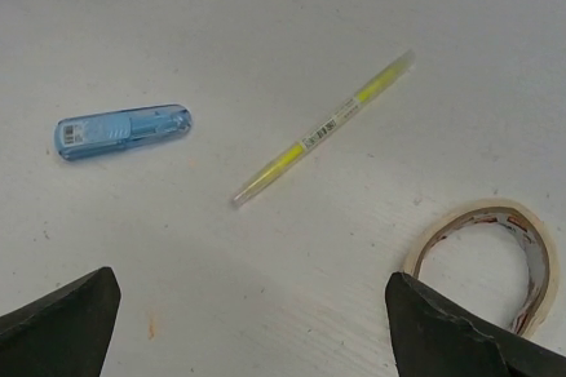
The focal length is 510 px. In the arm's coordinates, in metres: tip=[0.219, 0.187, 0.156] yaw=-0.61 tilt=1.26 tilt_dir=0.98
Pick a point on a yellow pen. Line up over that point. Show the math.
Yellow pen: pixel (398, 66)
Where the gripper would land: (277, 350)
Error right in the image: about 0.080 m
Error up in the image: about 0.181 m
Image right, in the arm's axes = (cos(yaw), sin(yaw)) = (cos(-0.61), sin(-0.61)) = (0.820, -0.573)
Image up, in the arm's axes = (-sin(yaw), cos(yaw)) = (0.573, 0.820)
Move = error right * image right + error up * image up = 0.080 * (0.820, -0.573) + 0.181 * (0.573, 0.820) = (0.169, 0.103) m
New position = tip + move = (0.219, 0.187) + (0.169, 0.103) = (0.388, 0.290) m
Length of the move = sqrt(0.169^2 + 0.103^2) = 0.198 m
Lined up before moving (within 0.02 m)? 0.198 >= 0.02, so no
